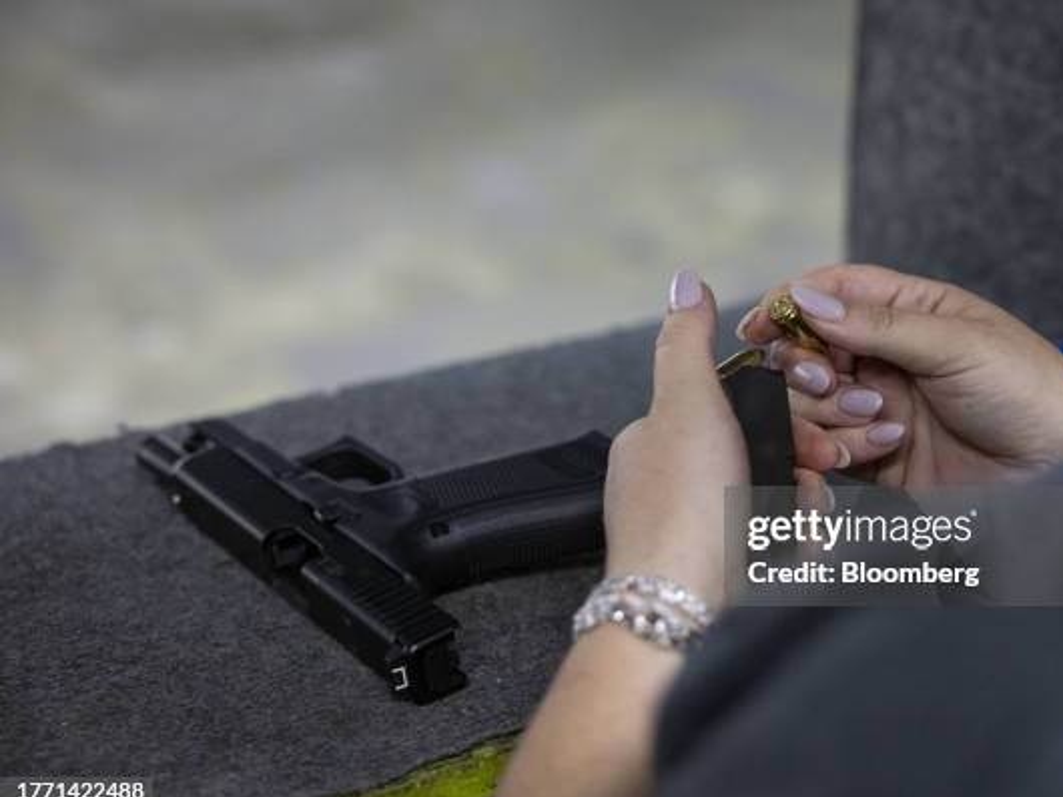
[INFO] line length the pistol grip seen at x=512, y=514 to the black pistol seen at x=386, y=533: 55 millimetres.
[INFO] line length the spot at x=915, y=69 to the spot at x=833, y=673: 830 millimetres.
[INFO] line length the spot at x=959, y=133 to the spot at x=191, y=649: 626 millimetres.
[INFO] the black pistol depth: 975 millimetres.
